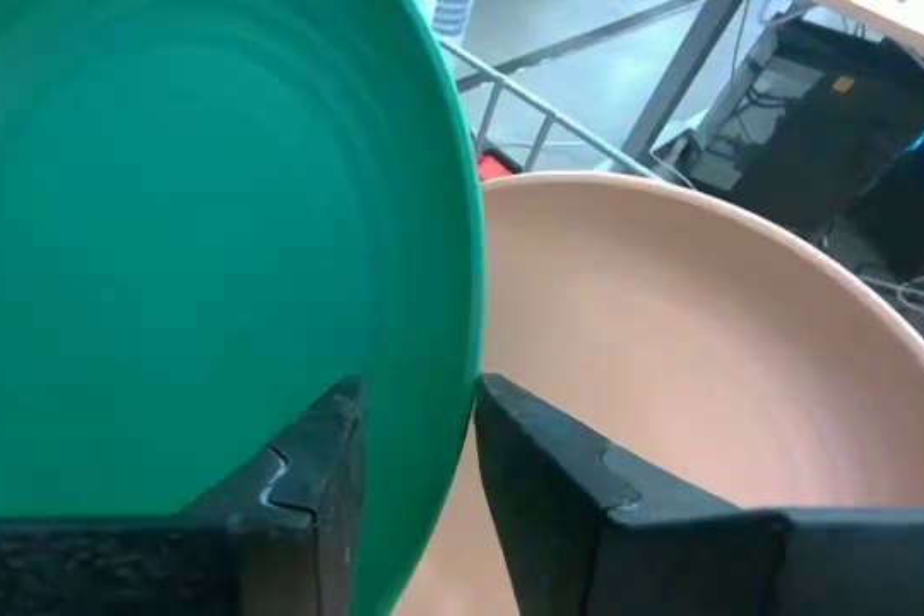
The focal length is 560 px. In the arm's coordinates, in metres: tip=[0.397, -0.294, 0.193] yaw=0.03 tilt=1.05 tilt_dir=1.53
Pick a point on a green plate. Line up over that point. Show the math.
Green plate: pixel (161, 189)
Going straight down, the gripper lands at: (432, 414)
Gap right in the picture ≈ -0.077 m
Gap up in the picture ≈ 0.078 m
Picture right, in the arm's axes = (cos(yaw), sin(yaw)) = (cos(0.03), sin(0.03)) = (1.000, 0.030)
Picture up, in the arm's axes = (-sin(yaw), cos(yaw)) = (-0.030, 1.000)
Move = gap right * picture right + gap up * picture up = -0.077 * (1.000, 0.030) + 0.078 * (-0.030, 1.000) = (-0.079, 0.076) m
New position = tip + move = (0.397, -0.294) + (-0.079, 0.076) = (0.318, -0.218) m
Distance to move = sqrt((-0.079)^2 + 0.076^2) = 0.110 m
Lined up to begin with (within 0.02 m)? 0.110 >= 0.02, so no
